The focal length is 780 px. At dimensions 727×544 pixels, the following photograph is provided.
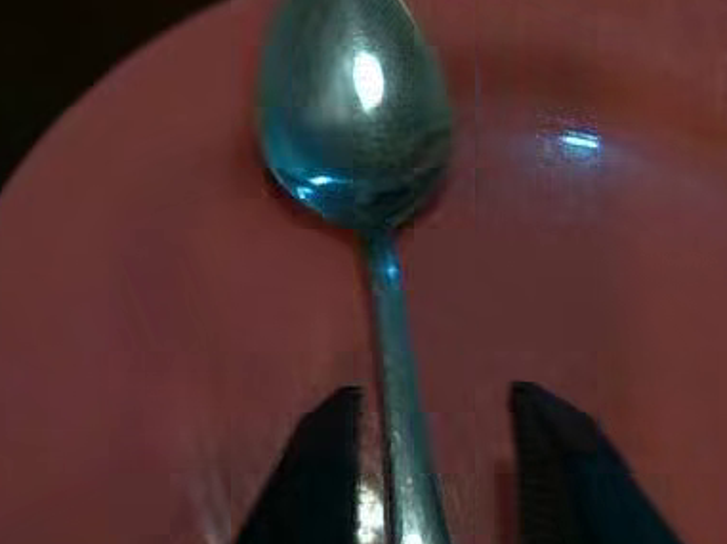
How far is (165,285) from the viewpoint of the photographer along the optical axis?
0.133 metres

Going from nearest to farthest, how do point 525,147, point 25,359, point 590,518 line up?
point 590,518, point 25,359, point 525,147

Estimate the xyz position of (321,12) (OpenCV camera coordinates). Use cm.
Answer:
(-0.7, -4.5, 13.6)

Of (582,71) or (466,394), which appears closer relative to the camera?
(466,394)

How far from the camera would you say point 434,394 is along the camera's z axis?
0.118 meters

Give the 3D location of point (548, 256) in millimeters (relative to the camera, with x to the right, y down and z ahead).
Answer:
(35, -3, 146)

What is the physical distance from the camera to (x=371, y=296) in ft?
0.428

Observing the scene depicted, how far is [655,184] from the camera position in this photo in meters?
0.157

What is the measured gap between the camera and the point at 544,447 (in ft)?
0.311

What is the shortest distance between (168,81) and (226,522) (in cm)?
7.9

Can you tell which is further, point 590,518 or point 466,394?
point 466,394

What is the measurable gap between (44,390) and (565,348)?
0.086 m

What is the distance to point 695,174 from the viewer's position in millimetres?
159

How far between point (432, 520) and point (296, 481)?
0.068ft

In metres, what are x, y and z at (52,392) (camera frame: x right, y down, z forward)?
(-0.046, 0.018, 0.114)

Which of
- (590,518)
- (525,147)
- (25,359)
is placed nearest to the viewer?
(590,518)

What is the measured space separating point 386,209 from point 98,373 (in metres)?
0.053

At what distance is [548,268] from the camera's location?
14.4cm

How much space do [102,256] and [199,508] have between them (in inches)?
1.75

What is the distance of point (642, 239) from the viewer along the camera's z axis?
150 mm

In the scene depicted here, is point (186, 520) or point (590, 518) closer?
point (590, 518)

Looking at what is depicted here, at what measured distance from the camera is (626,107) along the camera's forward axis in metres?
0.163

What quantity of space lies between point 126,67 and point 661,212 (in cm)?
10.5
